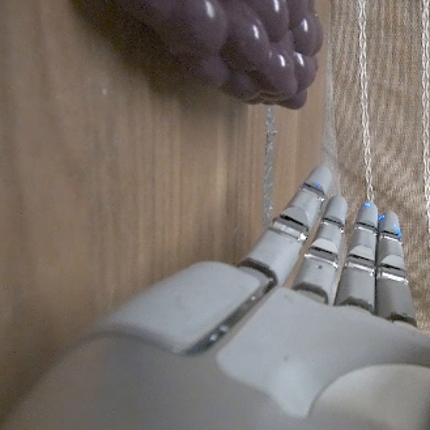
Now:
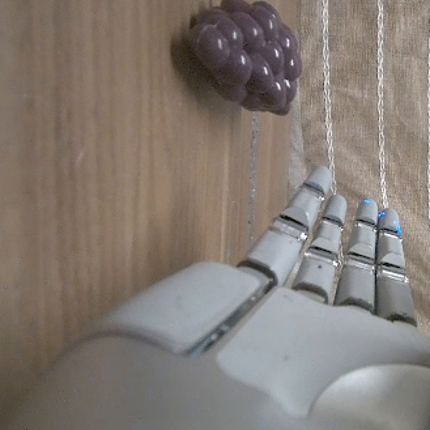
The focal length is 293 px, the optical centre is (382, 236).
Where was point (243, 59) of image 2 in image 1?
[210, 8]
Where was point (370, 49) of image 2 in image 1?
[414, 31]
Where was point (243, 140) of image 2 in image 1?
[252, 146]
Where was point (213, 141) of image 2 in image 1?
[194, 151]
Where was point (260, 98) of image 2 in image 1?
[252, 79]
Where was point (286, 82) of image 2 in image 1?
[298, 58]
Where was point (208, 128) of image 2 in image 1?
[181, 132]
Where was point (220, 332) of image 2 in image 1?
on the gripper
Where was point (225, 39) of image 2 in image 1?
out of view
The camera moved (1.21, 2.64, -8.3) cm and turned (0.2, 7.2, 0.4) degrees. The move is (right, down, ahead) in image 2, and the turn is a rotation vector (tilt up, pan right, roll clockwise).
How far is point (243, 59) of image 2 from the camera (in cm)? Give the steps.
Same point in image 1: (210, 8)
Lens distortion: small, but non-square pixels can throw off triangulation
Estimated depth ≈ 17.3 cm
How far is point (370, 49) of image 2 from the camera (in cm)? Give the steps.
Same point in image 1: (414, 31)
Lens distortion: small, but non-square pixels can throw off triangulation
Estimated depth ≈ 57.6 cm
